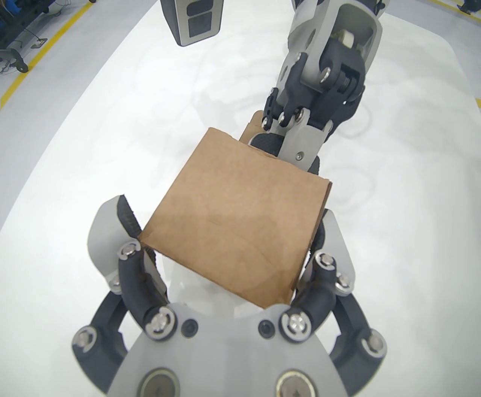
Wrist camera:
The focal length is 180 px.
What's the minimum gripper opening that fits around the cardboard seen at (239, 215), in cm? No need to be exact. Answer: I'd estimate 8 cm.
